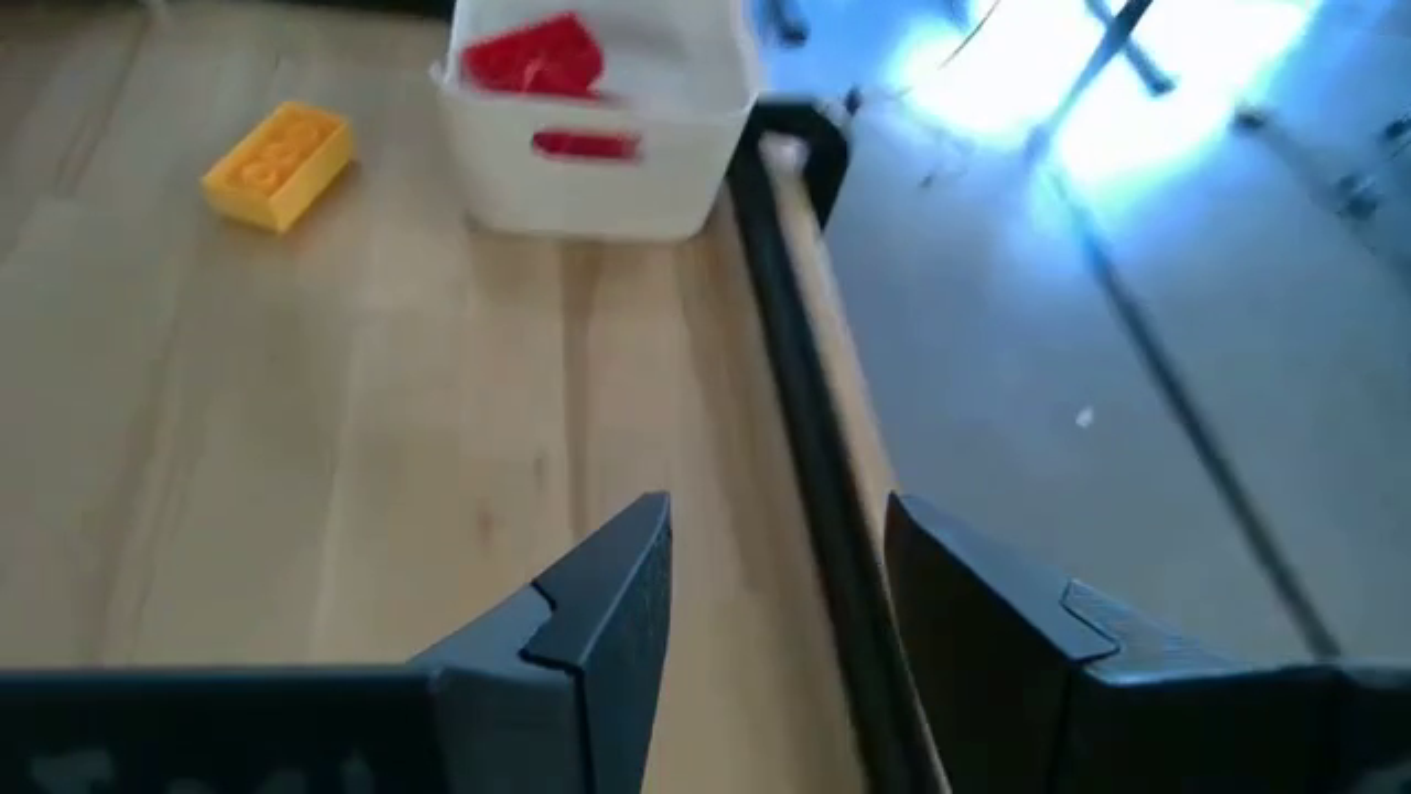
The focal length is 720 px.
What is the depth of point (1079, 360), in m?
1.717
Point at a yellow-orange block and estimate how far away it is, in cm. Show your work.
Pixel: (267, 179)
Edge pixels: (231, 215), (331, 116)
Apparent size = √((331 - 231)² + (215 - 116)²) = 141 px
Actual size ≈ 6.8 cm
Distance from the camera = focal length × actual size / apparent size = 720 × 6.8 / 141 = 34.7 cm
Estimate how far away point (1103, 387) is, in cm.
168.3
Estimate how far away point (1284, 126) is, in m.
2.696
